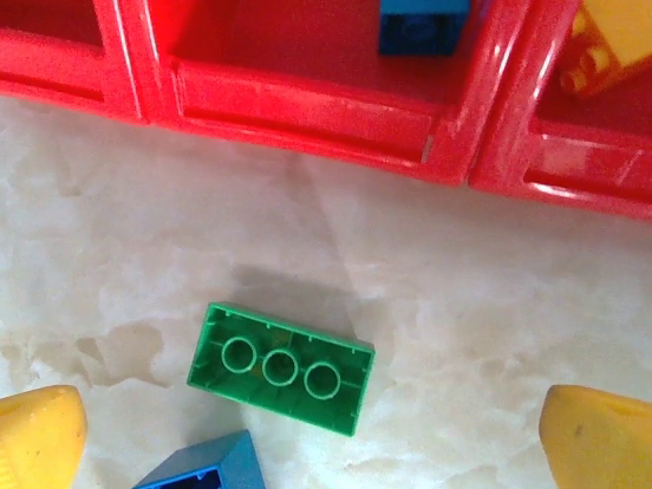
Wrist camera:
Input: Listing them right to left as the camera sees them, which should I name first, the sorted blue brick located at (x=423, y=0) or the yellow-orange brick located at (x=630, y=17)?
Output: The yellow-orange brick.
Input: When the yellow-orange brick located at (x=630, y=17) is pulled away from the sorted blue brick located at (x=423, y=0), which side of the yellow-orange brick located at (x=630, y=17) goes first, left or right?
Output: Right.
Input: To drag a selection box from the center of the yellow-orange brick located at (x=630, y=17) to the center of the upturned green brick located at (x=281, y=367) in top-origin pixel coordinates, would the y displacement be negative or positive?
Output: Positive.
